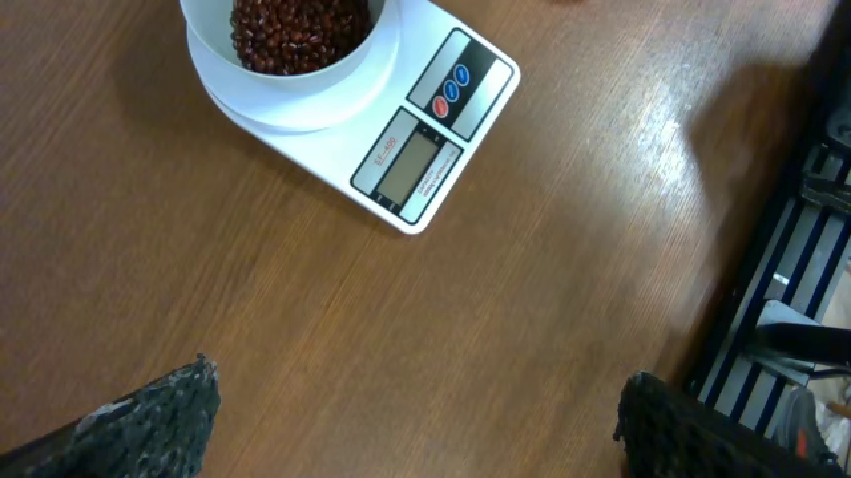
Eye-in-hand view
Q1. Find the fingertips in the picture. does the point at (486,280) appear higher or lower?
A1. higher

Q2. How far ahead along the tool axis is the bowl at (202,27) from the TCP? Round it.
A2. 0.21 m

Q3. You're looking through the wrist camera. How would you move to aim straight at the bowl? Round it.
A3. left by 0.13 m, up by 0.07 m

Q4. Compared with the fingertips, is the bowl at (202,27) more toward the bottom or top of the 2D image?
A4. top

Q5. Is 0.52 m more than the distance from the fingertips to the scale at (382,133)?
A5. yes

